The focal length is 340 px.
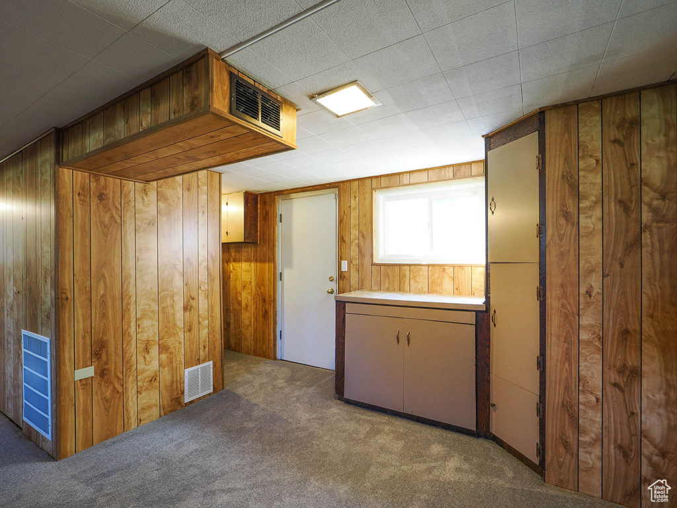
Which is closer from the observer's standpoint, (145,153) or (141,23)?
(141,23)

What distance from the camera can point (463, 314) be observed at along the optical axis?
256cm

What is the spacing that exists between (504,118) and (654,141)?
2.52 feet

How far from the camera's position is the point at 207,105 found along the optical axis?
55.4 inches

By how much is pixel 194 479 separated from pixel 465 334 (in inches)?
80.5

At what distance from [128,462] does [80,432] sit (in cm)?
45

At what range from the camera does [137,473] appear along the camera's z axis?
2.08m

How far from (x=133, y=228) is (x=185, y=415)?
64.4 inches

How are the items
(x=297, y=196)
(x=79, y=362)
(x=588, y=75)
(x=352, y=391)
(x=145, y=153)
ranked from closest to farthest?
(x=588, y=75) → (x=145, y=153) → (x=79, y=362) → (x=352, y=391) → (x=297, y=196)

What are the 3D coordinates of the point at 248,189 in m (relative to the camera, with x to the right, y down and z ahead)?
(-1.17, -0.84, 4.35)

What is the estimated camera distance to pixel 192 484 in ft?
6.47

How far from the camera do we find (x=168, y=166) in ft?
7.34

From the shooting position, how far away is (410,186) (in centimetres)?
351

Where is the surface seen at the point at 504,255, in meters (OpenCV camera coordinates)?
(1.15, 0.01, 2.32)

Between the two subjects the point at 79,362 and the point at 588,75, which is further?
the point at 79,362

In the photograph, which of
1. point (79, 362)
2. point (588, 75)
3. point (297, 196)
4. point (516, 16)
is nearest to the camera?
point (516, 16)

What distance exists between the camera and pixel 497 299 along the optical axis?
94.1 inches

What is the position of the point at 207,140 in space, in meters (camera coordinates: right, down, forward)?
(-0.67, -0.59, 1.73)

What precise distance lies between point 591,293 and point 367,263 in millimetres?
2191

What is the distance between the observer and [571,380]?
1923 millimetres

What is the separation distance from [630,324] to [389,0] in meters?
1.95

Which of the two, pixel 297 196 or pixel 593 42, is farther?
pixel 297 196

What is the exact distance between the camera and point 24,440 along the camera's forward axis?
8.22 ft
